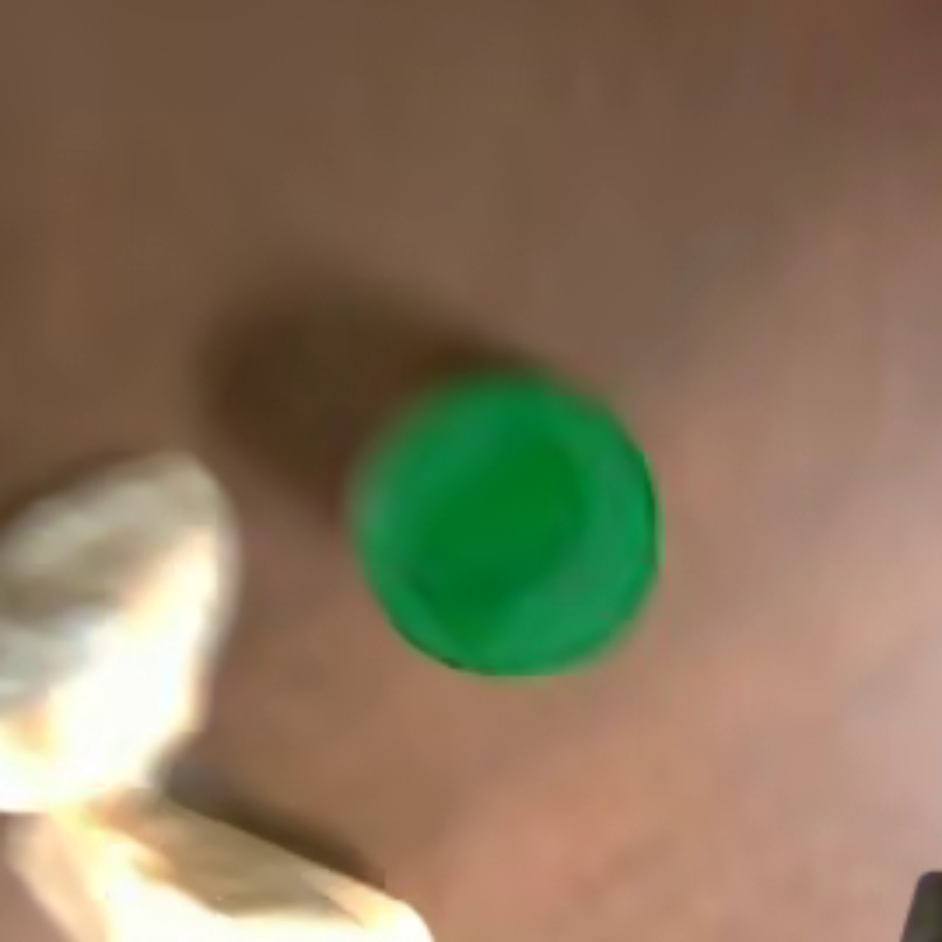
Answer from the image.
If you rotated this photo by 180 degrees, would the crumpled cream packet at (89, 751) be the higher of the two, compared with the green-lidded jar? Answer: yes
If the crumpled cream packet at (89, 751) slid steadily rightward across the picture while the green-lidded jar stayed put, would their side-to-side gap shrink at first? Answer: yes
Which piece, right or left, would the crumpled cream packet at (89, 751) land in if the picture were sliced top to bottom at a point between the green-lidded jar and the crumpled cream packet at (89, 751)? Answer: left
